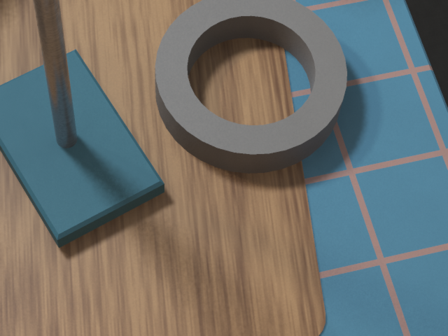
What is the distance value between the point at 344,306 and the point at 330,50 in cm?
15.5

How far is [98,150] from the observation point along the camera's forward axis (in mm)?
667

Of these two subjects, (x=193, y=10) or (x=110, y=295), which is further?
(x=193, y=10)

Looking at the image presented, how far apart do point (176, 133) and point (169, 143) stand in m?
0.011

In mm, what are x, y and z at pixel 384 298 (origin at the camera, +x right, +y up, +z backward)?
(90, -73, -651)

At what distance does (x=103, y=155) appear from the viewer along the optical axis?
665mm

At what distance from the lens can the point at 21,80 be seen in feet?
2.249

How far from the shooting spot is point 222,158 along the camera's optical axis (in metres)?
0.670

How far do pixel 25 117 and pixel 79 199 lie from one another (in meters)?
0.062

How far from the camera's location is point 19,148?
0.665m

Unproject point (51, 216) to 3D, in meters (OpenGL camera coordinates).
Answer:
(-0.096, -0.027, -0.646)

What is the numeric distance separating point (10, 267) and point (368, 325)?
20.2 cm

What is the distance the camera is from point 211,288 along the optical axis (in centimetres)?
64.7

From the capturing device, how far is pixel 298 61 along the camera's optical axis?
720mm

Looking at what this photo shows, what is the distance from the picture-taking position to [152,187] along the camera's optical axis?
2.161 feet

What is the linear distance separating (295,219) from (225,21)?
0.129m

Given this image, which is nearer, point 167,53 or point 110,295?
point 110,295

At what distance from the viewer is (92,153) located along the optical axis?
666 millimetres

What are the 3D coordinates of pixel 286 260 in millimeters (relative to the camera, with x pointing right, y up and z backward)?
(35, -52, -658)
